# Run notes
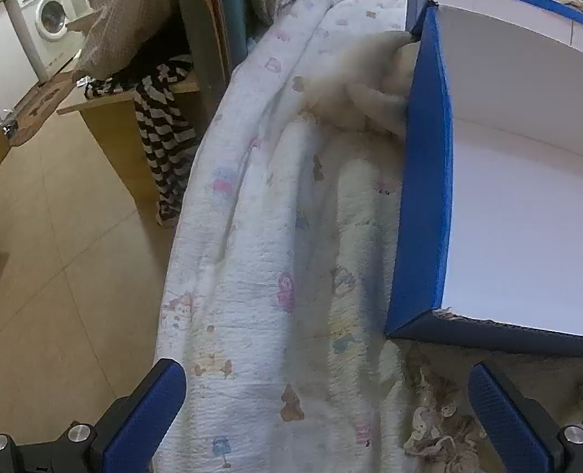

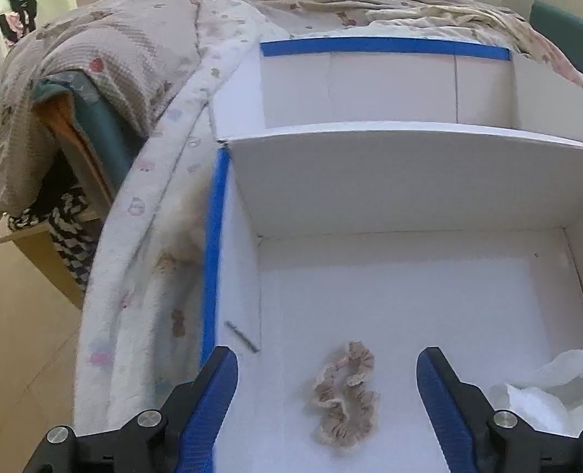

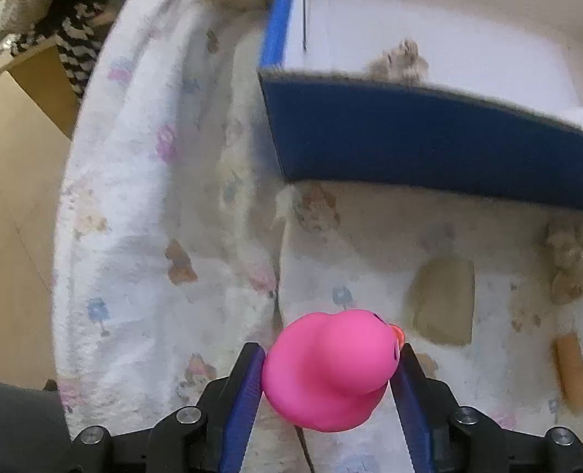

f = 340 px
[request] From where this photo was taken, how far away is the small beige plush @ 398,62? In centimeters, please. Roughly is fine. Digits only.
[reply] 21
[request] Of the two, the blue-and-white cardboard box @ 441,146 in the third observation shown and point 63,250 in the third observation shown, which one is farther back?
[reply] point 63,250 in the third observation shown
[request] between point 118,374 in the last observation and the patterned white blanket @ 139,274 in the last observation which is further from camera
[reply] patterned white blanket @ 139,274 in the last observation
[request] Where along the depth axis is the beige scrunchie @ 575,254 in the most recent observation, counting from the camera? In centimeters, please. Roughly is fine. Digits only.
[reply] 16
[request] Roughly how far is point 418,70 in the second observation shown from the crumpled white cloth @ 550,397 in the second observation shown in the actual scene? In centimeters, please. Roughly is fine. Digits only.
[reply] 40
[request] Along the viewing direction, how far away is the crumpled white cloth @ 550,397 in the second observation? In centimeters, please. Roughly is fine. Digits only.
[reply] 18
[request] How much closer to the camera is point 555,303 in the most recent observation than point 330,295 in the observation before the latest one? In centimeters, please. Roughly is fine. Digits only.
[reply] 11
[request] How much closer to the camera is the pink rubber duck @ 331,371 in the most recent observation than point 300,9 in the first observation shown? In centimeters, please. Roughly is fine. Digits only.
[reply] 33
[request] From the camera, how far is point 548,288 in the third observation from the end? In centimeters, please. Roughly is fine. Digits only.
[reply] 22
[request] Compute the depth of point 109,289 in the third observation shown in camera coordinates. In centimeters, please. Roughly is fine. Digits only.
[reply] 15
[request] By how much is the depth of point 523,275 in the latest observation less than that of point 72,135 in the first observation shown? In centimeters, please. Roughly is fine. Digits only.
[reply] 112
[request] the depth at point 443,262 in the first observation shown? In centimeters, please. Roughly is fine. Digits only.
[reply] 13
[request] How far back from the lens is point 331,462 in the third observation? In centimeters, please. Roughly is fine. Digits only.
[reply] 14
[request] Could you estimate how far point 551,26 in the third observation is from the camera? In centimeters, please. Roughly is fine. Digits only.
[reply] 23
